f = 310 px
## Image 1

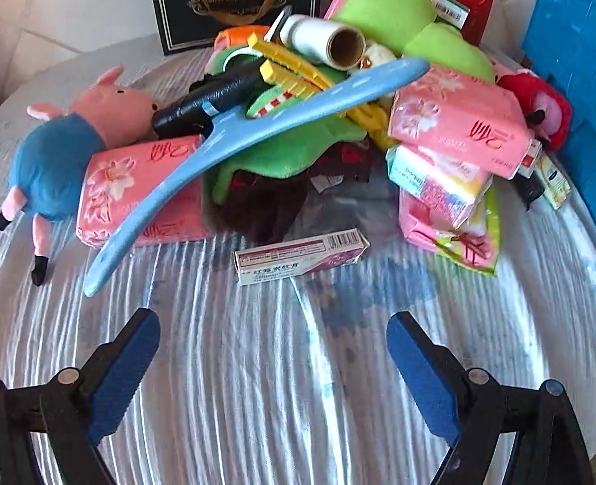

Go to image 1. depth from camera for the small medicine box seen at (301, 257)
Approximately 223 millimetres
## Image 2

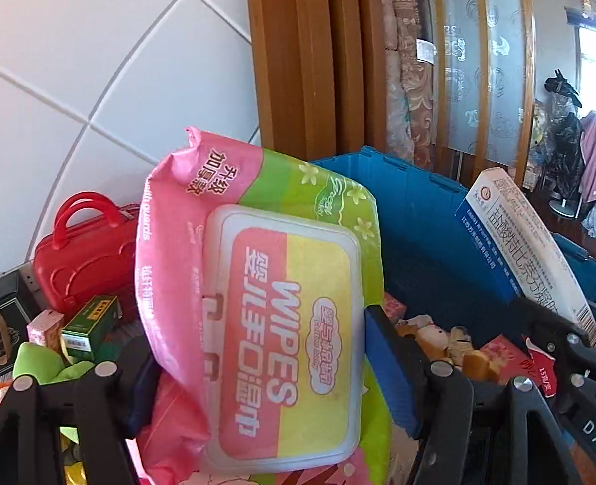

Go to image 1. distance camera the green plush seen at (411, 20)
Approximately 233 millimetres
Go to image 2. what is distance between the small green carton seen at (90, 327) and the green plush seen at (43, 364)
Approximately 109 millimetres
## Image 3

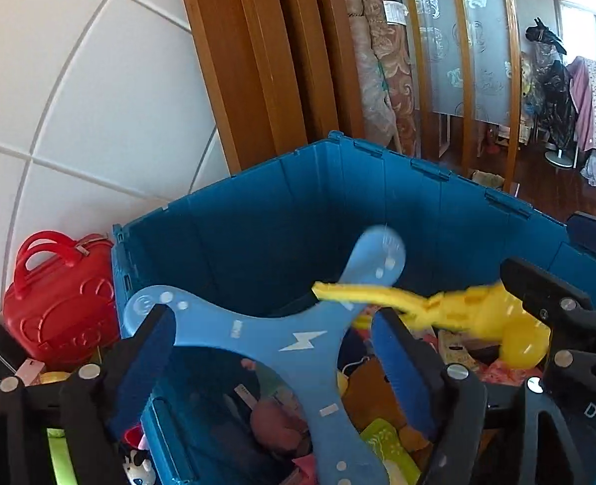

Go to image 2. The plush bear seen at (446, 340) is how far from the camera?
Approximately 327 millimetres
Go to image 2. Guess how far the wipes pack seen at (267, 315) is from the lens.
Approximately 96 millimetres
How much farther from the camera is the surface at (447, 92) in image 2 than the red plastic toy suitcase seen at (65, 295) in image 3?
736 millimetres
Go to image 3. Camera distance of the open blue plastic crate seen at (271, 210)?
Approximately 509 millimetres
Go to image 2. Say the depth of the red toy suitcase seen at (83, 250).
Approximately 476 millimetres
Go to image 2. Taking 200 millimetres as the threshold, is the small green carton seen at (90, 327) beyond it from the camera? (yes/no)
Yes
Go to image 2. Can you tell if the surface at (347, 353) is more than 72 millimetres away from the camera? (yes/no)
Yes
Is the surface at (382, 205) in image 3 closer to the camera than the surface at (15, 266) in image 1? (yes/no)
No
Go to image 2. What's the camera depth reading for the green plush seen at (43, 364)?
Approximately 314 millimetres
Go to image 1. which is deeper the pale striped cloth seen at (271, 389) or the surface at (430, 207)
The surface at (430, 207)
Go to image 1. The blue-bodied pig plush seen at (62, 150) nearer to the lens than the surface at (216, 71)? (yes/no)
Yes
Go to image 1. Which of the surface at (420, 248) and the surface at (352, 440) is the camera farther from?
The surface at (420, 248)
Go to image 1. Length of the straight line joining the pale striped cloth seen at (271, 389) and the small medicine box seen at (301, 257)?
Approximately 99 millimetres
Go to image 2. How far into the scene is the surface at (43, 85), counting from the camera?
Approximately 404 millimetres
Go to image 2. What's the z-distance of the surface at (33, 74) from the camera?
Approximately 375 millimetres
